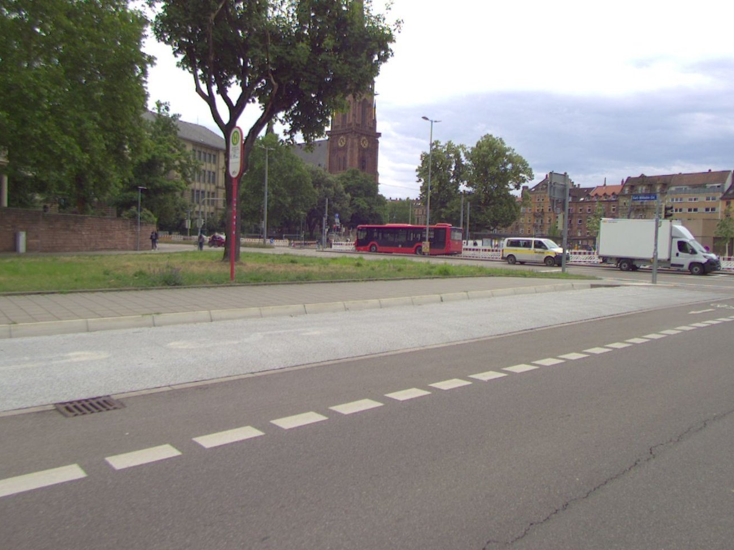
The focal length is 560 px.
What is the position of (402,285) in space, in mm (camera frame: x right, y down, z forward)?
(901, 247, 14831)

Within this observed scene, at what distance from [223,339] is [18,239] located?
2700 cm

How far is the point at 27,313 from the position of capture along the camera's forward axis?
827cm

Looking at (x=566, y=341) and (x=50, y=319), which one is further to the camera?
(x=566, y=341)

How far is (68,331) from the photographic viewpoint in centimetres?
791

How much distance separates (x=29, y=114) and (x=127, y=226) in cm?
1691

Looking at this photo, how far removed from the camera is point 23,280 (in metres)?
11.3

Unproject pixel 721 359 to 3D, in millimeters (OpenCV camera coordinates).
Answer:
(4798, 1092, 7997)

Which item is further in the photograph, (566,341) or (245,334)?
(566,341)

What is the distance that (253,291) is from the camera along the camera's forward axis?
12007mm

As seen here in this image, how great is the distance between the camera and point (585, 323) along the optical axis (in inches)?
443

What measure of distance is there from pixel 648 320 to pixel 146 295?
32.5ft

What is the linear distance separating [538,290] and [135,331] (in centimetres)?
1144

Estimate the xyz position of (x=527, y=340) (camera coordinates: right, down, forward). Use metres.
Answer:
(2.58, 1.01, 9.31)

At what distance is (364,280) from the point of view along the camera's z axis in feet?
51.0

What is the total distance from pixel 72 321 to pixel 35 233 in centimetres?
2711

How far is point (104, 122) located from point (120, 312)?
2726 centimetres

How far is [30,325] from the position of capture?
24.9 feet

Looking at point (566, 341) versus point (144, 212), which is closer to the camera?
point (566, 341)

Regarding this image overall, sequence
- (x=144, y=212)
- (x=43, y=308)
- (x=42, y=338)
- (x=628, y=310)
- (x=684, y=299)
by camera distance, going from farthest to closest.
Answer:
1. (x=144, y=212)
2. (x=684, y=299)
3. (x=628, y=310)
4. (x=43, y=308)
5. (x=42, y=338)

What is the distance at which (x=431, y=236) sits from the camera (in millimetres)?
55954

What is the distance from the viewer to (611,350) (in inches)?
332

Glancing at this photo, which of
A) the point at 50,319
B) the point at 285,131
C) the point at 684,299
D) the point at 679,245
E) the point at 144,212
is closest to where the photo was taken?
the point at 50,319
